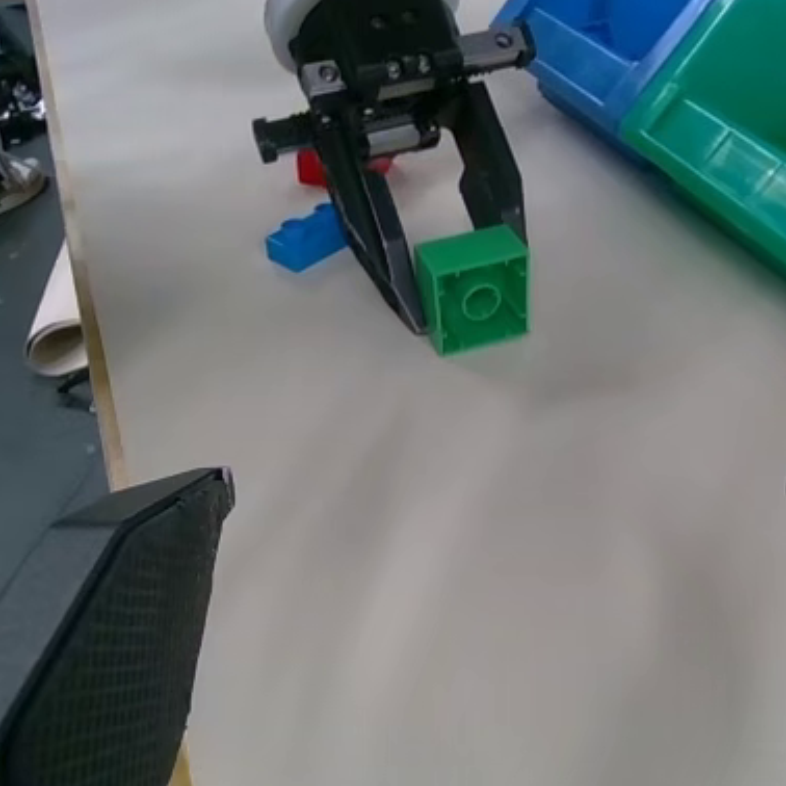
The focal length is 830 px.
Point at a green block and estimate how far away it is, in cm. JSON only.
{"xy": [473, 275], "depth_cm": 24.7}
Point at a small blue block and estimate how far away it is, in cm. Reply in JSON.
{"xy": [306, 240], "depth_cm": 28.4}
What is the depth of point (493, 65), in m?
0.27
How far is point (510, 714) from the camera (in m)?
0.17
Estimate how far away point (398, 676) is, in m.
0.17
